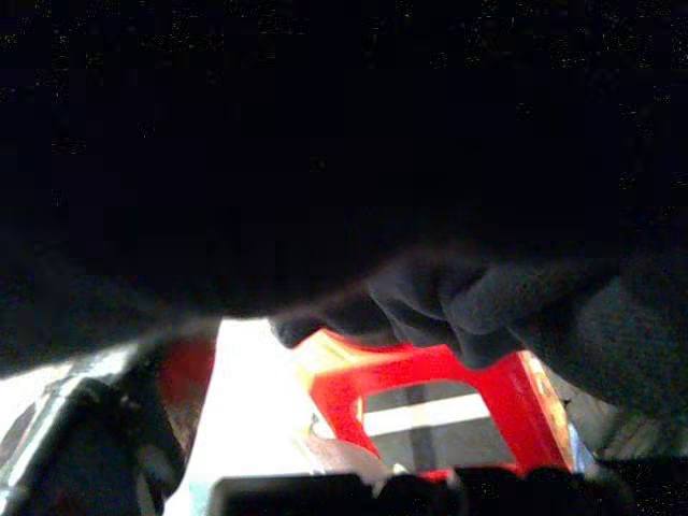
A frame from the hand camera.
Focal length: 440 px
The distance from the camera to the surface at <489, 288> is 0.084 metres.
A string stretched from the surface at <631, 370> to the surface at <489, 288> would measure 0.026 metres.
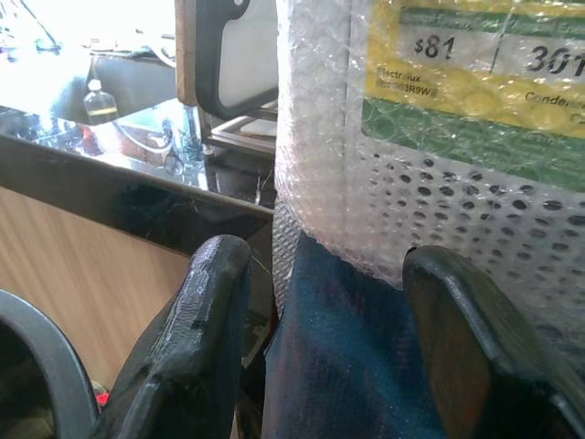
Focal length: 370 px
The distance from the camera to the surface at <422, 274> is 0.099 metres.
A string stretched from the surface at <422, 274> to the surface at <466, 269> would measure 0.014 metres.
